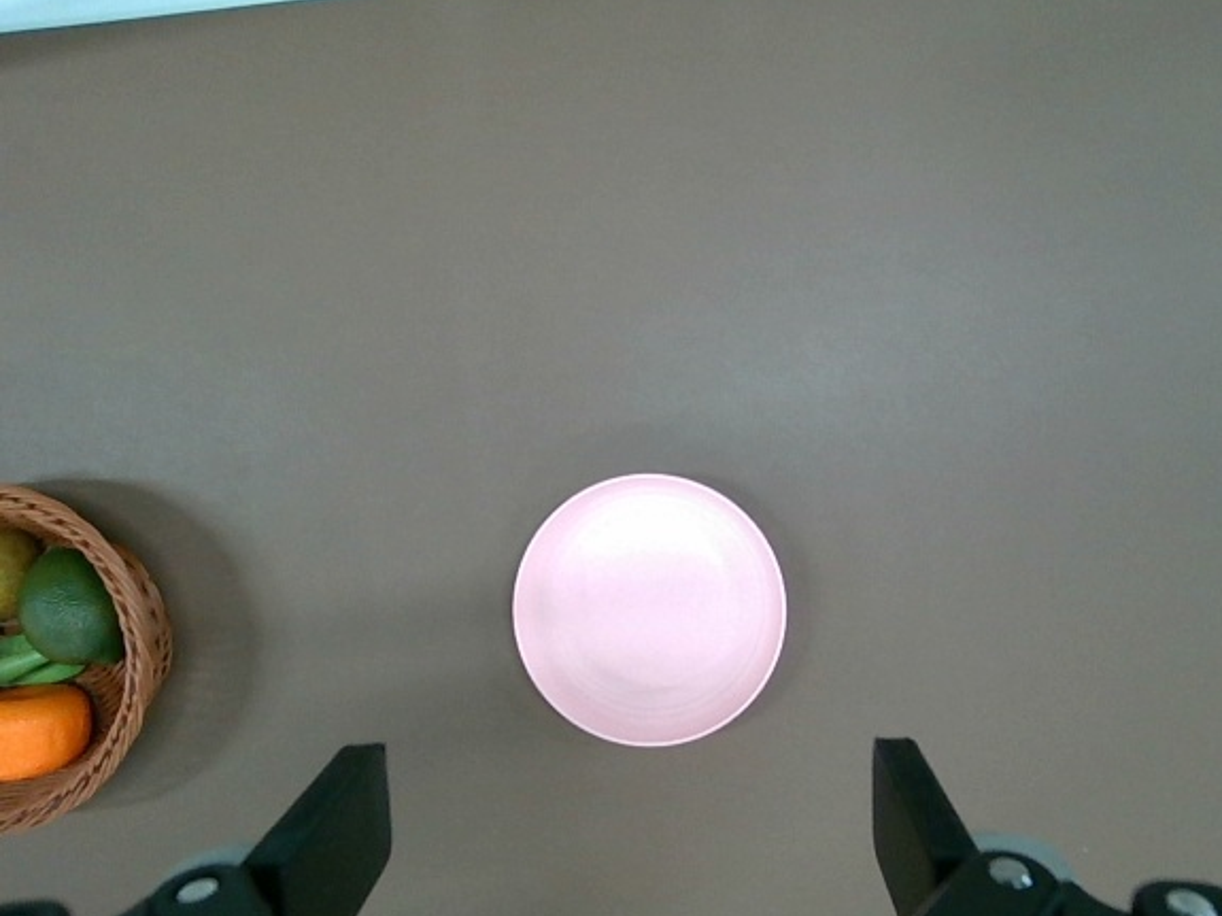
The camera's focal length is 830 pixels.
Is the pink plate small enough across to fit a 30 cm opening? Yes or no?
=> yes
